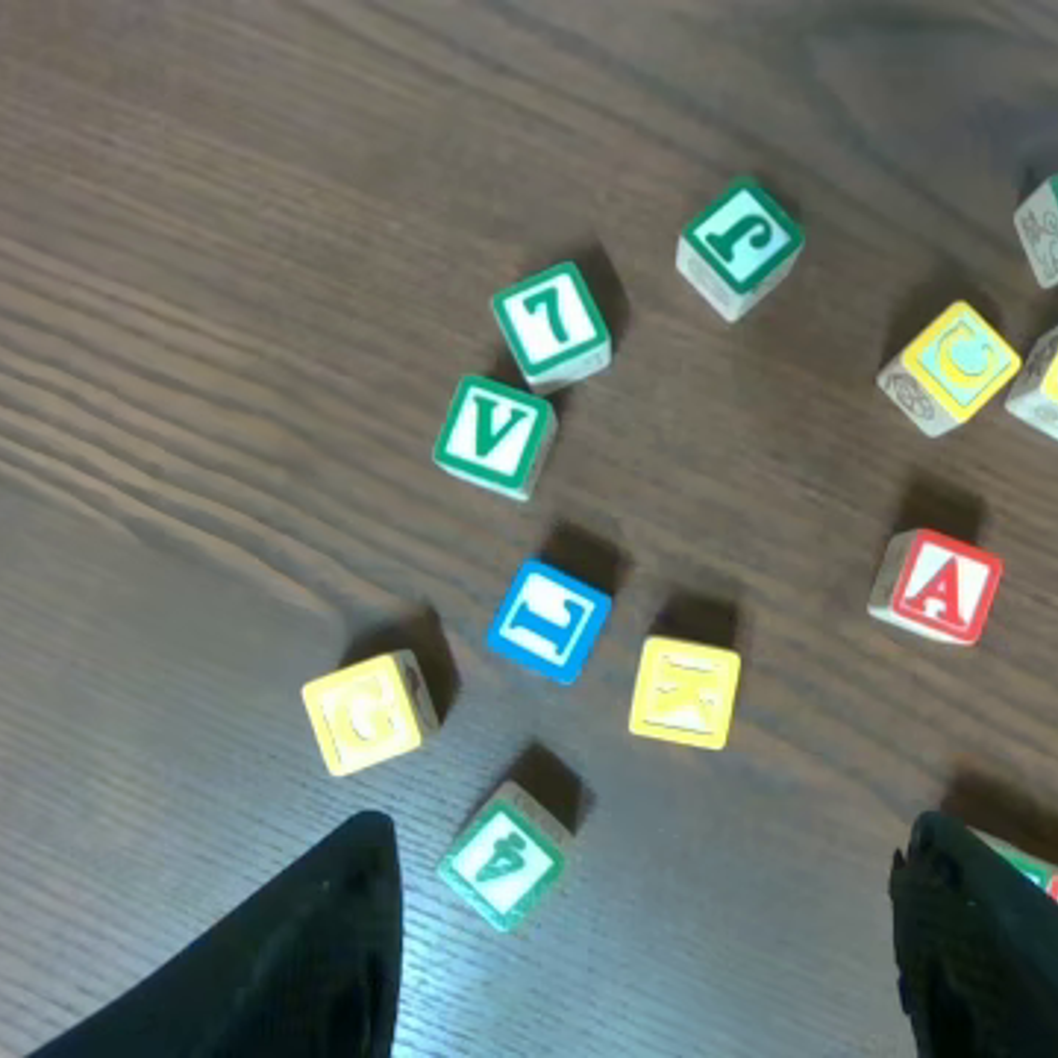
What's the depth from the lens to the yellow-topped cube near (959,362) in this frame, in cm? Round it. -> 30
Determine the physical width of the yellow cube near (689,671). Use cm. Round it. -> 3
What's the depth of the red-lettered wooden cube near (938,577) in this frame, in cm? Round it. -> 30
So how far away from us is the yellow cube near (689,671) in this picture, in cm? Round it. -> 30
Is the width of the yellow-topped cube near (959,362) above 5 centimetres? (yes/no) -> no
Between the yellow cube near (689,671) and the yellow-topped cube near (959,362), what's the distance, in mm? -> 131
